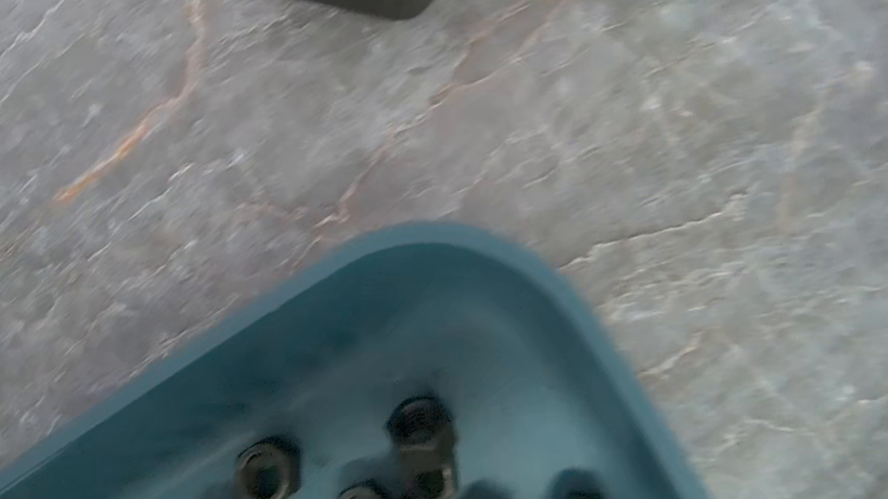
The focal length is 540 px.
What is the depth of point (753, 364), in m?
0.180
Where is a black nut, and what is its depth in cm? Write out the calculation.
Position in the image: (420, 427)
Edge pixels: (399, 461), (455, 443)
Apparent size = sqrt((455 - 399)^2 + (461 - 443)^2) = 59 px
Physical size ≈ 1.9 cm
Distance = focal length * physical size / apparent size = 540 * 1.9 / 59 = 17.4 cm
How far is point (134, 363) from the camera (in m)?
0.225
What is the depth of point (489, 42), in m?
0.218
